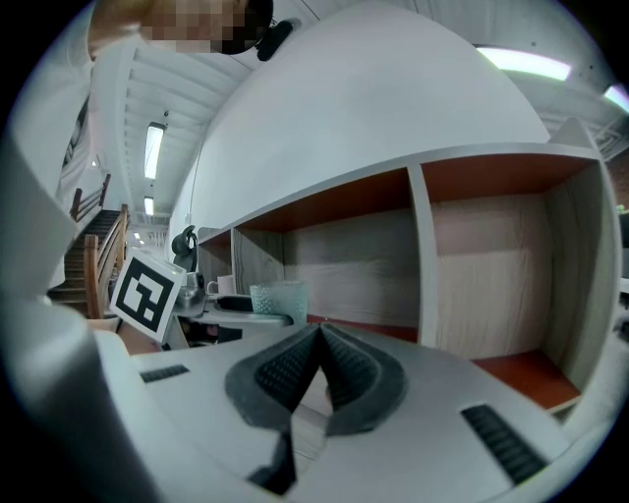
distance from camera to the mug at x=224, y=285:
0.36 m
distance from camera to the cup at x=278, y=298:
0.16 m
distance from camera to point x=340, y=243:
0.29 m
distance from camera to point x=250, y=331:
0.12 m
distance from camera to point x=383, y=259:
0.24 m
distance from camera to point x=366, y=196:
0.18 m
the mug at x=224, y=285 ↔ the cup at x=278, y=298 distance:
0.29 m
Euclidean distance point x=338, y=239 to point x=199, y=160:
1.83 m
